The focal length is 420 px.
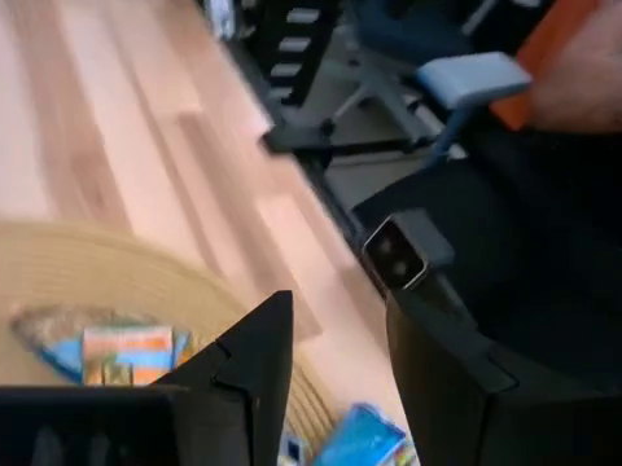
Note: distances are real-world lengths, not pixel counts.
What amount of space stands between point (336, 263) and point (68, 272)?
171 millimetres

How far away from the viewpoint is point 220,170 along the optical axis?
323 millimetres

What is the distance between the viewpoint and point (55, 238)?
24.1 centimetres

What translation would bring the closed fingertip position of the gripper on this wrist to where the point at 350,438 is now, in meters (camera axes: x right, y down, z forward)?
(0.012, 0.088, 0.109)

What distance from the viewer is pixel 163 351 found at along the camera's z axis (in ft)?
0.647

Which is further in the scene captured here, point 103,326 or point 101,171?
point 101,171

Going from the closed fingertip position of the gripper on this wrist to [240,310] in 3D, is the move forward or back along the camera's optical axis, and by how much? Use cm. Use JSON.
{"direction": "forward", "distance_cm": 14.3}

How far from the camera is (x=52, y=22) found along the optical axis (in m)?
0.366

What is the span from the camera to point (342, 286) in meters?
0.293

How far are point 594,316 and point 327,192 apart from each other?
1.258 ft

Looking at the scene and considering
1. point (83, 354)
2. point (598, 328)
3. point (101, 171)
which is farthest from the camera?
point (598, 328)

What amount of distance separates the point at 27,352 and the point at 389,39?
189.0 centimetres

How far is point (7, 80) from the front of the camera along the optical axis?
1.000 ft

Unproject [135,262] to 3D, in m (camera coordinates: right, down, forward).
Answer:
(-0.106, 0.018, 0.250)

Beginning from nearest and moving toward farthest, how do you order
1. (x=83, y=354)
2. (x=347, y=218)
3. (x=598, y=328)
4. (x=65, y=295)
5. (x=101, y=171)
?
1. (x=83, y=354)
2. (x=65, y=295)
3. (x=101, y=171)
4. (x=347, y=218)
5. (x=598, y=328)

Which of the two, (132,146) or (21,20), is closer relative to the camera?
(132,146)

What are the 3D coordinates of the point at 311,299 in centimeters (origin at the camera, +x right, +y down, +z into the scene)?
(0.0, 4.4, 27.8)

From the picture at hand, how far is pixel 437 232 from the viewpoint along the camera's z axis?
0.281 meters

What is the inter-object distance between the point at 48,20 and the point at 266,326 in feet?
1.363

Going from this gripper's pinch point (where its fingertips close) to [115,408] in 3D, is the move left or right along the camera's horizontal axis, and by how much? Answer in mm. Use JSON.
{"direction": "left", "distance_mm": 25}

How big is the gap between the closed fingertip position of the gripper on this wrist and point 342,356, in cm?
16.1

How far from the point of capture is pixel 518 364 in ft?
0.218

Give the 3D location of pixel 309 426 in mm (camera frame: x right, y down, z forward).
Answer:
(-1, 105, 225)

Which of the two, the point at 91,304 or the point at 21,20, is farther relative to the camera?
the point at 21,20

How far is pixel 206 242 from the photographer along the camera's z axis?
277 millimetres

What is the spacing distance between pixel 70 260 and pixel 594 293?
0.566 m

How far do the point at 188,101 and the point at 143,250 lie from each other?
0.164m
